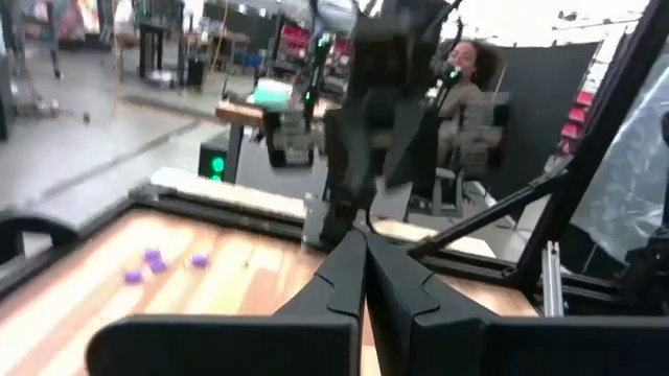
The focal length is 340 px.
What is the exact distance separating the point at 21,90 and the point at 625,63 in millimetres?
4639

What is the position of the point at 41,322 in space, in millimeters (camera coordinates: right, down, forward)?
(-315, 141, 358)

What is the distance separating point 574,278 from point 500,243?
85.13 inches

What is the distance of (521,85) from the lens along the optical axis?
3394 millimetres

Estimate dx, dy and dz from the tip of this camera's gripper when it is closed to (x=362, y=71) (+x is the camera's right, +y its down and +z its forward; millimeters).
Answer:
(10, -112, 153)

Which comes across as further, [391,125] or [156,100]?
[156,100]

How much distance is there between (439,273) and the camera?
0.623m

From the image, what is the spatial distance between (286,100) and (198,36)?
415.2 cm

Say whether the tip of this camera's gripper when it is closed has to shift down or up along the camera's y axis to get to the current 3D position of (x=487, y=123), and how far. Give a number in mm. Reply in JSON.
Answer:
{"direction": "up", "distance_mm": 69}

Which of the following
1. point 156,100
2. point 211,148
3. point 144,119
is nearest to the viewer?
point 211,148

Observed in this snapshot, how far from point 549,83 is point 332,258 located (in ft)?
11.843

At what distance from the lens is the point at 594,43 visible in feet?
8.537

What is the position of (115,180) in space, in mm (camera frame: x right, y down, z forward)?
(-1600, -76, 2430)

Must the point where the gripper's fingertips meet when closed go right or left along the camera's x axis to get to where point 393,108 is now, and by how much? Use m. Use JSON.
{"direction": "right", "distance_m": 0.033}

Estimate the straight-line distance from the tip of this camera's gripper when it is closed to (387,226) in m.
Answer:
0.643

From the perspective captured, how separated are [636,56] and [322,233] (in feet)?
1.775

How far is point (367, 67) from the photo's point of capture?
26.0 cm

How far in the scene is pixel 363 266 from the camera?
80 mm

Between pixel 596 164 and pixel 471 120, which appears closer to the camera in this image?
pixel 471 120

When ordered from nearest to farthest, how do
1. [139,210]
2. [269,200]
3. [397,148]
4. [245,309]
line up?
1. [397,148]
2. [245,309]
3. [139,210]
4. [269,200]

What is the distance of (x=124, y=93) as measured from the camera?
4602 millimetres

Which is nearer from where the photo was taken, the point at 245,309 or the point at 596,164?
the point at 245,309

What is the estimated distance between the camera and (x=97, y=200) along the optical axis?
2.154 metres

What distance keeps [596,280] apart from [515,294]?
0.220m

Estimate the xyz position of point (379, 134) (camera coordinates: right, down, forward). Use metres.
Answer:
(0.033, -0.043, 0.259)

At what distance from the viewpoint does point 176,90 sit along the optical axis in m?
5.293

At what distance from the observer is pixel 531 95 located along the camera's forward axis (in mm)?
3203
